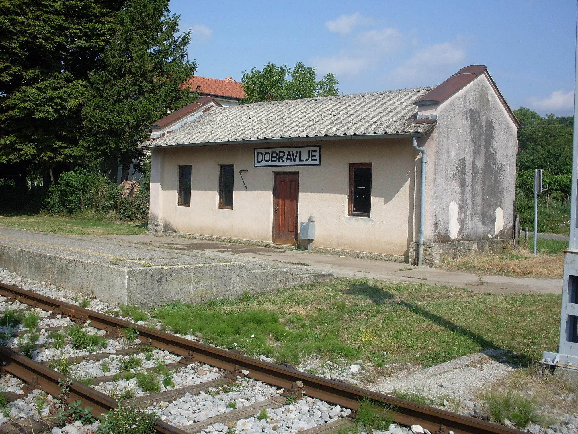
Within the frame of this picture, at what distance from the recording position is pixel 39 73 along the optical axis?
25.7m

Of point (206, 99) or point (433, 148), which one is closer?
point (433, 148)

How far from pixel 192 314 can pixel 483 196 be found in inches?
459

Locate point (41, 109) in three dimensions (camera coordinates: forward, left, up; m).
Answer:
(25.27, 11.70, 5.07)

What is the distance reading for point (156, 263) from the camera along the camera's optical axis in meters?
9.04

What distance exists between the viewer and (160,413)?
4.12 metres

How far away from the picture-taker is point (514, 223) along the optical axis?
18449 mm

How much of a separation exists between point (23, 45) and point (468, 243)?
22.3 meters

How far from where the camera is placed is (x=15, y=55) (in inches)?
1012

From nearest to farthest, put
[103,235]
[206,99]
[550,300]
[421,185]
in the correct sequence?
[550,300], [421,185], [103,235], [206,99]

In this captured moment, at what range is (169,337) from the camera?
6.01 m

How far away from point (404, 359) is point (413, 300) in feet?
10.5

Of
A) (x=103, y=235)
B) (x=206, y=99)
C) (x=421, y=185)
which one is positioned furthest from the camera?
(x=206, y=99)

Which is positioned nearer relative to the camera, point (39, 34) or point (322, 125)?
point (322, 125)

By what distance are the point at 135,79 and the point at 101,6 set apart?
5.29 meters

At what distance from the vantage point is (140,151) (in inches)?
1099

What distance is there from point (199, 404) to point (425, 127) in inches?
421

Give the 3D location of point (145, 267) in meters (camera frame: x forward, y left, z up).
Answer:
(8.24, 2.21, -0.77)

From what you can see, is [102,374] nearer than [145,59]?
Yes

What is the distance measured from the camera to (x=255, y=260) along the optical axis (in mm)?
13469

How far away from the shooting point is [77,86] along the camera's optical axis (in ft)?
86.6

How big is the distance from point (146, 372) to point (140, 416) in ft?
4.60

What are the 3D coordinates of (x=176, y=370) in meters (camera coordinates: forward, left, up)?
(5.26, 1.11, -1.50)
